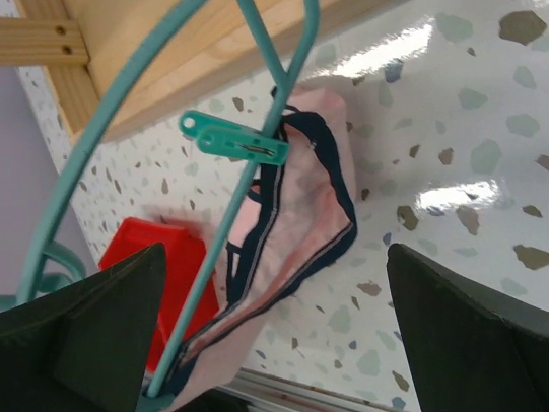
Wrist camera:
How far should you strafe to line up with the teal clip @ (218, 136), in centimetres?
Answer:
2.6 centimetres left
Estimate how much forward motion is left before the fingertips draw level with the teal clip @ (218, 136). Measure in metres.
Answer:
0.055 metres
